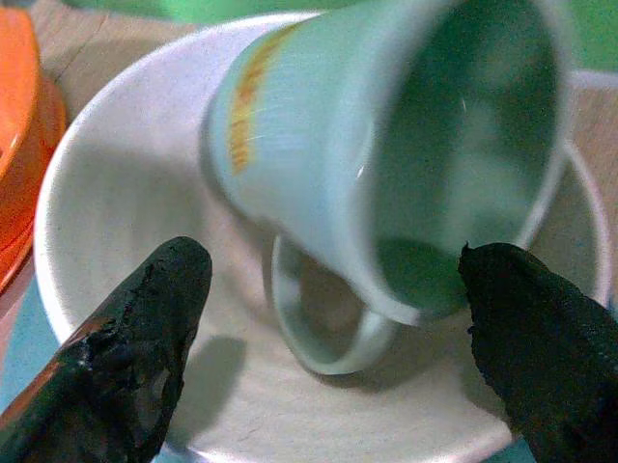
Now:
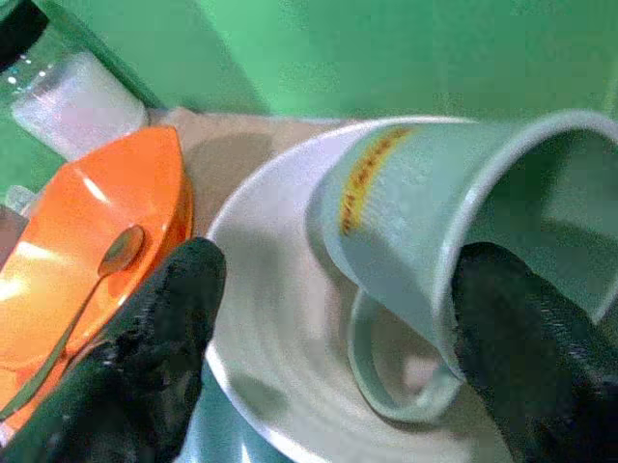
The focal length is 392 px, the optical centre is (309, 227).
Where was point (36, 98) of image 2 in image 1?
out of view
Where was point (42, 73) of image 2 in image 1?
out of view
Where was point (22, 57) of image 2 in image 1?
out of view
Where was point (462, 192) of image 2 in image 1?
moved
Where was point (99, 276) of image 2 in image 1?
out of view
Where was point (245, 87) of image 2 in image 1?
out of view
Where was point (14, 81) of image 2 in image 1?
out of view
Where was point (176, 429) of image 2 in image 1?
on the gripper
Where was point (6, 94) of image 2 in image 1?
out of view
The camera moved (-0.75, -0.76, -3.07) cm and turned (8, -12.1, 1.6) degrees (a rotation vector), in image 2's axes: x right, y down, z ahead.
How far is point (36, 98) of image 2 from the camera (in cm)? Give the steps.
In image 1: out of view, so can't triangulate
Estimated depth ≈ 35.0 cm
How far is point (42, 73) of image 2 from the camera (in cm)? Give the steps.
In image 1: out of view, so can't triangulate
Estimated depth ≈ 35.1 cm
